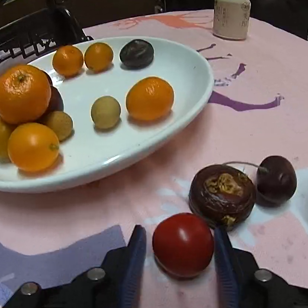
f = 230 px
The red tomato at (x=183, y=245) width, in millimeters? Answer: 29
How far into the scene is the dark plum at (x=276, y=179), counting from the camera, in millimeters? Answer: 129
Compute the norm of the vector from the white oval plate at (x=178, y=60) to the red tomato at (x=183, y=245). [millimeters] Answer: 204
